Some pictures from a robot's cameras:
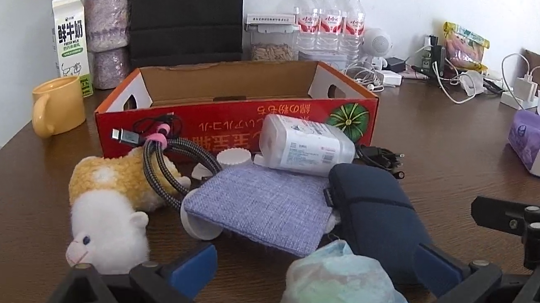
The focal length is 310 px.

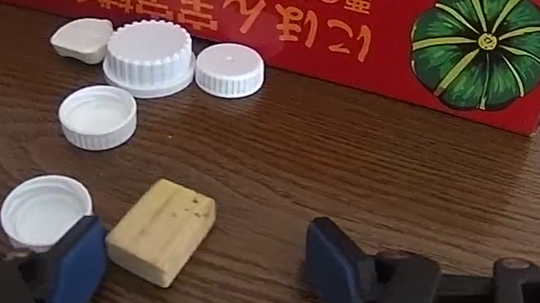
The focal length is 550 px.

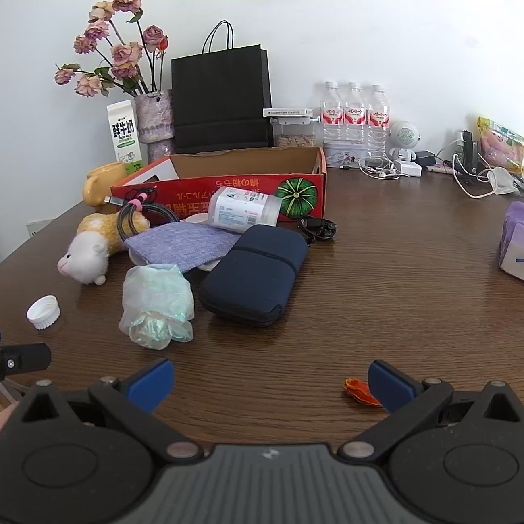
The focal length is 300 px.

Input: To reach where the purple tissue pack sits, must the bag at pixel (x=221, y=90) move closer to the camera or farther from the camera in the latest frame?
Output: Closer.
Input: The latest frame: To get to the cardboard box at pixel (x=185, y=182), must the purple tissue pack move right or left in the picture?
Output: Left.
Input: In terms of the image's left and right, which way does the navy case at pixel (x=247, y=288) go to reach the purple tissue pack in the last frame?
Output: Right.
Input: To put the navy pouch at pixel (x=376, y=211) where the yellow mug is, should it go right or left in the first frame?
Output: Left.
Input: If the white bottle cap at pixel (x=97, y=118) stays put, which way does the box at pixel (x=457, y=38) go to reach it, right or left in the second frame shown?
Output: Left.
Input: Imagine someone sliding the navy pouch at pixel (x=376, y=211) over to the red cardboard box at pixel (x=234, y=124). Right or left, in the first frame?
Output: Left.
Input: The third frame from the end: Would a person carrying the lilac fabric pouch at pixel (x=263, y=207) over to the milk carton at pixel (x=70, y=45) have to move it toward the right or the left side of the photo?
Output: Left.
